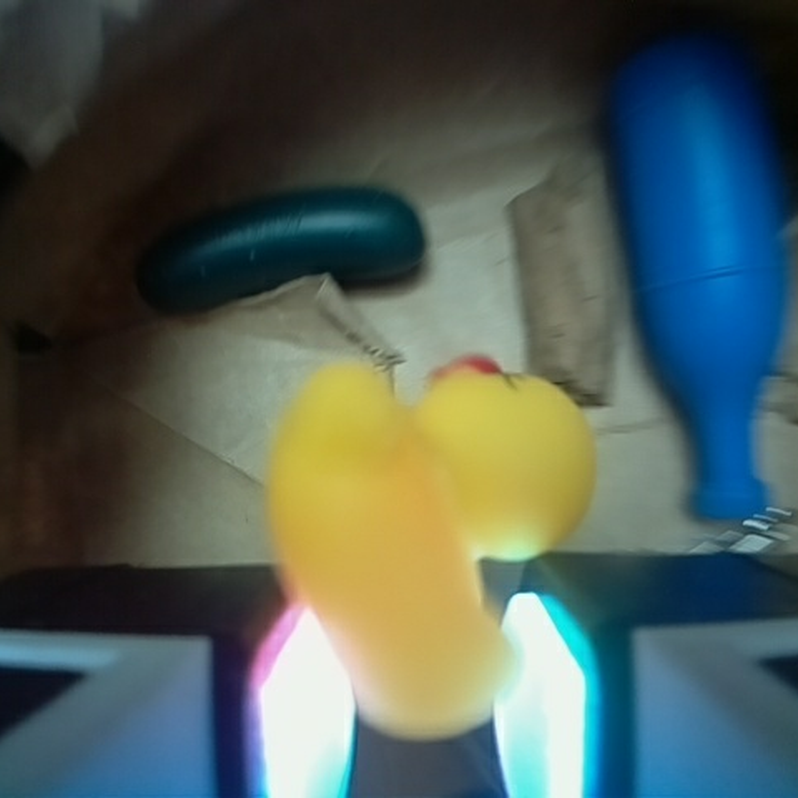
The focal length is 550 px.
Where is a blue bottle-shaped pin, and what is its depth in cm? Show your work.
Pixel: (695, 157)
Opposite edges: (677, 37), (747, 514)
Size in pixels = √((747 − 677)² + (514 − 37)²) = 482 px
Real size ≈ 11.3 cm
Distance from the camera = focal length × real size / size in pixels = 550 × 11.3 / 482 = 12.9 cm
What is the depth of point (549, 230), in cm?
13.9
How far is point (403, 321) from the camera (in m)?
0.15
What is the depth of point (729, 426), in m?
0.13
